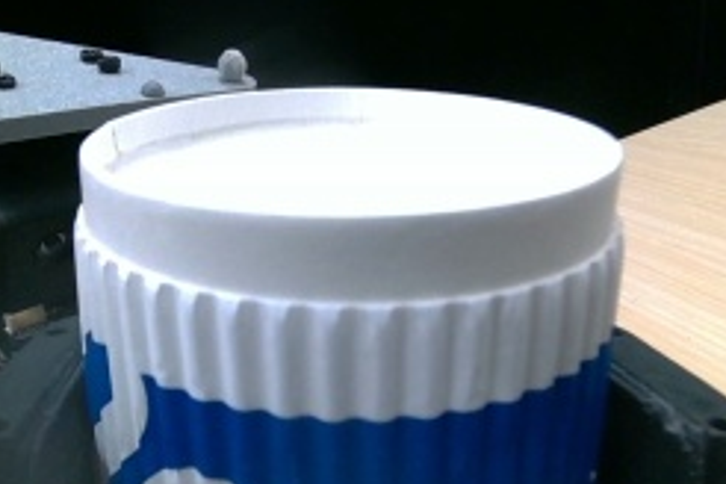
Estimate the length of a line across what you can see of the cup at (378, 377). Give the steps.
True size ≈ 5.7 cm
Endpoints: (87, 377), (606, 377)
Size in pixels = 606 - 87 = 519 px
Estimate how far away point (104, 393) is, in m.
0.070
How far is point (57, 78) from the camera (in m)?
0.120
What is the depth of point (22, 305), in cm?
13.5
